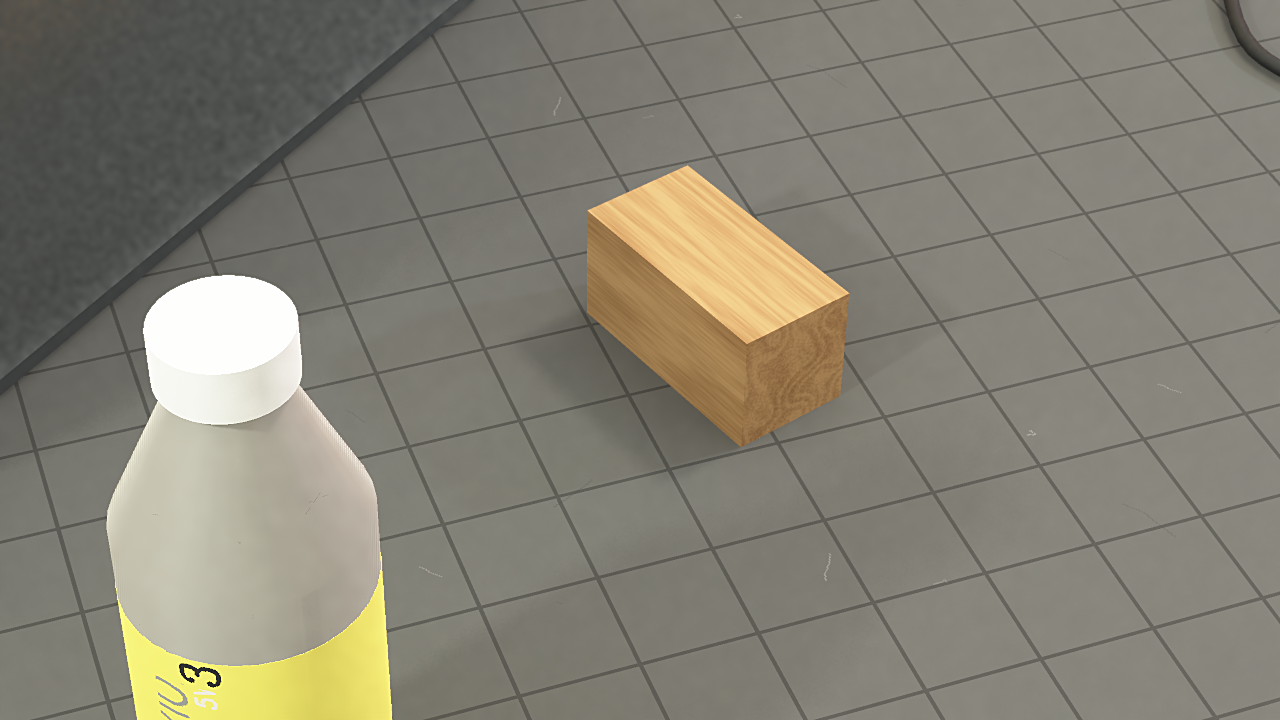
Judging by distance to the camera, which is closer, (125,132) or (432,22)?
(125,132)

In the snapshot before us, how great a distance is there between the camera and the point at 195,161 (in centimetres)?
77.6

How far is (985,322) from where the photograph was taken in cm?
78.4

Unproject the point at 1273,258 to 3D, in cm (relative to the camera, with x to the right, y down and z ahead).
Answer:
(19.4, -3.1, 80.9)

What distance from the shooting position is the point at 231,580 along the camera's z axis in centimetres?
52.9

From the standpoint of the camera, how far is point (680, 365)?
2.463 ft

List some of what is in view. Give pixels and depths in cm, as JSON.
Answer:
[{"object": "block", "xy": [716, 304], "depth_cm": 72.8}]

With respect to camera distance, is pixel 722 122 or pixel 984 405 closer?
pixel 984 405

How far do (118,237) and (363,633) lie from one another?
0.790 ft

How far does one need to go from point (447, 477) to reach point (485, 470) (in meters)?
0.01

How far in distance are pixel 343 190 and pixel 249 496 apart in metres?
0.31

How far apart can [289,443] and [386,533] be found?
189 millimetres

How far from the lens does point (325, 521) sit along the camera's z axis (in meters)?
0.54

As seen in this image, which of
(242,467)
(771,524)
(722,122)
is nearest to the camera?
(242,467)

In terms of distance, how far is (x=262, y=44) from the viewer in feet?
2.52

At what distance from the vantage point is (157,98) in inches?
28.60

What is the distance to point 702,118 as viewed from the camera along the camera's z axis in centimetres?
85.9

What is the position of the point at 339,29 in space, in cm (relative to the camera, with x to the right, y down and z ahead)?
(-9.3, -10.2, 81.5)
